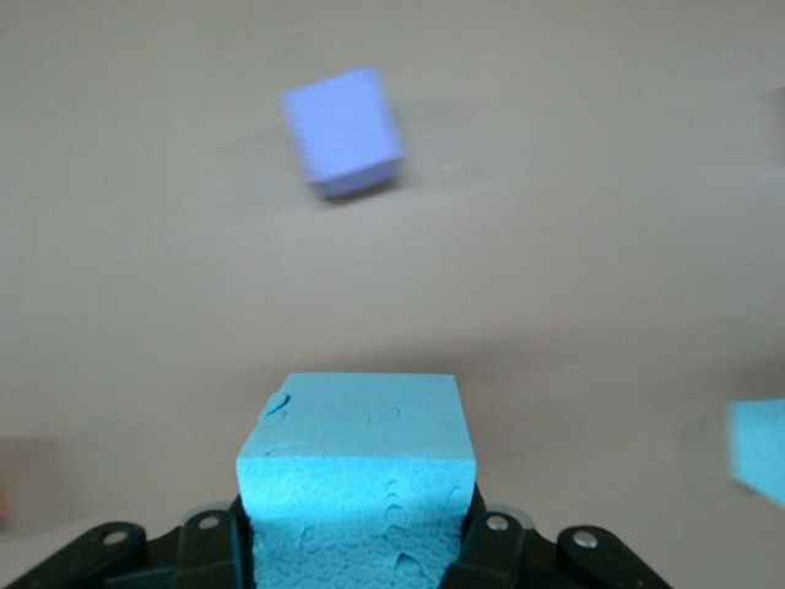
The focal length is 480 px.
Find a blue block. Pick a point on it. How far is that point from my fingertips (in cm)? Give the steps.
Where the fingertips would meet: at (366, 479), depth ≈ 16.4 cm
Blue block: at (358, 466), depth ≈ 11.9 cm
Ahead = object depth − fingertip depth = 11.9 − 16.4 = -4.5 cm
Right of the fingertips ≈ 0.1 cm
Down from the fingertips ≈ -2.0 cm
Total distance = √(ahead² + right² + down²) = √((-4.5)² + 0.1² + (-2.0)²) = 4.9 cm
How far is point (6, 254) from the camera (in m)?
0.34
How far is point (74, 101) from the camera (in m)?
0.34
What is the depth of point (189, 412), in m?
0.36
